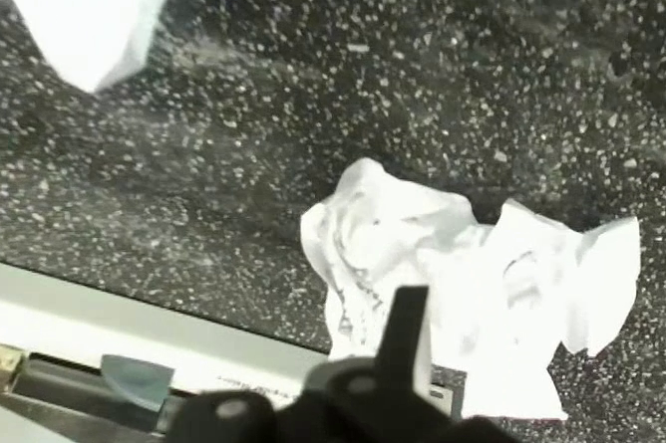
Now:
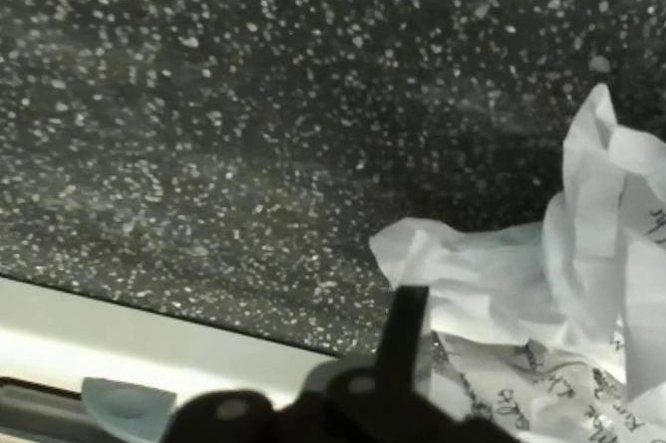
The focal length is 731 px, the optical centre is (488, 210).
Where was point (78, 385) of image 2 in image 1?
[97, 361]
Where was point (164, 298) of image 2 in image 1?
[170, 295]
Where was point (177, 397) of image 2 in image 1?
[175, 372]
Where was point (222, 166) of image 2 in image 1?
[236, 204]
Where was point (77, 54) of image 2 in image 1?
[149, 125]
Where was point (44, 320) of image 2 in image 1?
[77, 309]
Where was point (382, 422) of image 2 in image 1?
on the gripper
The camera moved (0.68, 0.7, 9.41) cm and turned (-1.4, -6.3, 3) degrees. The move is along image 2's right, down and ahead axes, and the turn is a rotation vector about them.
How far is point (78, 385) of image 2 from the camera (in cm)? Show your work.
Same point in image 1: (97, 361)
Lens distortion: small
Without the rotation = (97, 361) rotated by (1.4, 6.3, -3) degrees = (204, 353)
Parallax in x = 204 − 78 = 126 px
Pixels from centre = 204 − 488 = -284 px
Depth = (focal length × move right − pixels from centre × move ahead) ÷ parallax = (731 × 0.68 − (-284) × 9.41) ÷ 126 = (497.08 − (-2672.44)) ÷ 126 = 3169.52 ÷ 126 = 25.2 cm
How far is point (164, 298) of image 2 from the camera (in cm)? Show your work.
Same point in image 1: (170, 295)
Lens distortion: small
Without the rotation = (170, 295) rotated by (1.4, 6.3, -3) degrees = (266, 288)
Parallax in x = 266 − 164 = 102 px
Pixels from centre = 266 − 488 = -222 px
Depth = (focal length × move right − pixels from centre × move ahead) ÷ parallax = (731 × 0.68 − (-222) × 9.41) ÷ 102 = (497.08 − (-2089.02)) ÷ 102 = 2586.1 ÷ 102 = 25.4 cm
